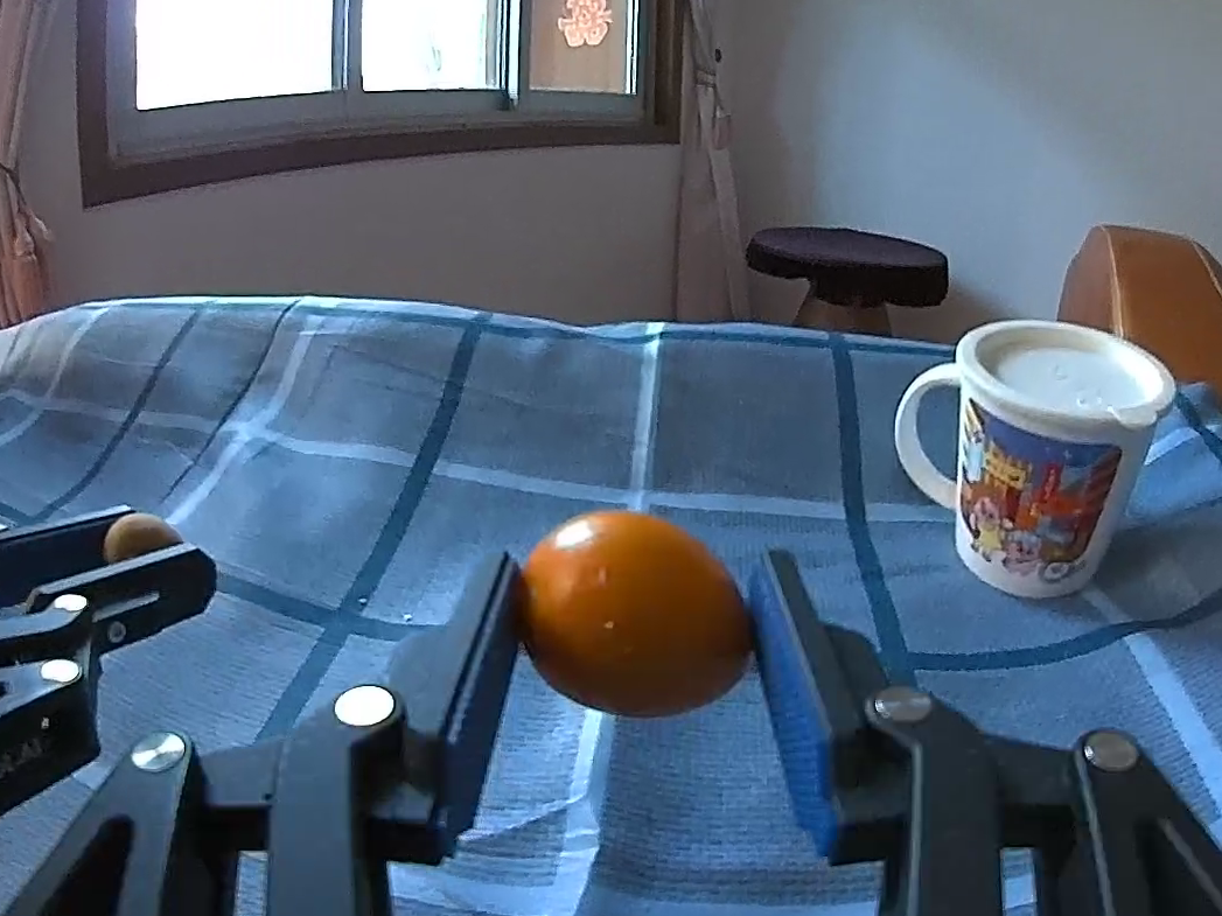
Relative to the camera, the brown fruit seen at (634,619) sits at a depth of 10.2 cm.
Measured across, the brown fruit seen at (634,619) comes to 3.6 cm.
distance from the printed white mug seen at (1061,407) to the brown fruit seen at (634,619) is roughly 20.0 cm
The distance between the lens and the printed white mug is 22.5 cm.
